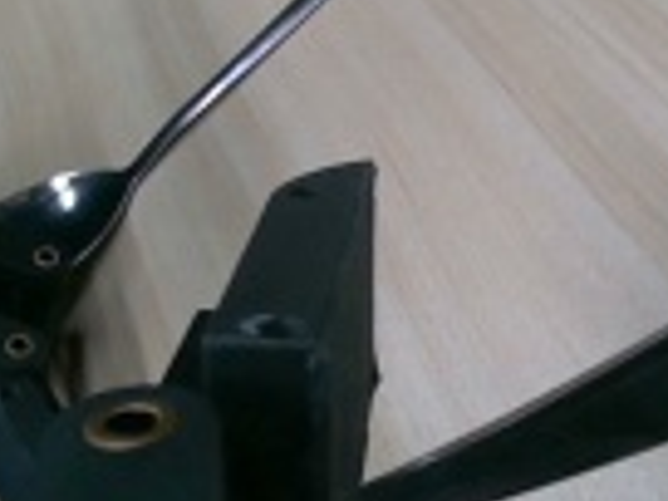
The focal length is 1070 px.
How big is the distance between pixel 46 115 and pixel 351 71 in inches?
4.31

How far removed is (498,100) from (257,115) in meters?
0.06

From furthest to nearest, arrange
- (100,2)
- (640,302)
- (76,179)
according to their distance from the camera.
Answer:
(100,2) → (76,179) → (640,302)

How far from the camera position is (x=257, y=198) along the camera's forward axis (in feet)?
0.71

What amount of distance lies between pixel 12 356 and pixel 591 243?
111 millimetres

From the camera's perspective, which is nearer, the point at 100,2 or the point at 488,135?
the point at 488,135

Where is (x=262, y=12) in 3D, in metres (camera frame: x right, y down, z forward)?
(-0.016, -0.054, 0.243)

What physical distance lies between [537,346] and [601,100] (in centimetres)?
4.2

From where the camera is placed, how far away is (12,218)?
0.24 m

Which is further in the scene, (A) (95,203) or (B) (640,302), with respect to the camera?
(A) (95,203)

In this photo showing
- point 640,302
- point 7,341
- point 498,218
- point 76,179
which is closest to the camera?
point 640,302

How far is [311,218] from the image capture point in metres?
0.09

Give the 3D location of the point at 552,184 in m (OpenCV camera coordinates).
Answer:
(0.035, -0.011, 0.170)

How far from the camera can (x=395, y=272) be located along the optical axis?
7.26 inches

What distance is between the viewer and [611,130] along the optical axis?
165 millimetres

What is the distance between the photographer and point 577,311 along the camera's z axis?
0.16 metres

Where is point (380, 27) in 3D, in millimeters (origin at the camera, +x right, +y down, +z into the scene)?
(10, -45, 213)

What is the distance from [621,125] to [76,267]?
0.13 meters

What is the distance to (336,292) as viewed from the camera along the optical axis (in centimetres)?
8.2

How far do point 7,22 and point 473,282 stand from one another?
0.697 feet

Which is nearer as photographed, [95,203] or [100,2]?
[95,203]

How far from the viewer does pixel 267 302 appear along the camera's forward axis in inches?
3.11

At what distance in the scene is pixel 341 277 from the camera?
84 mm
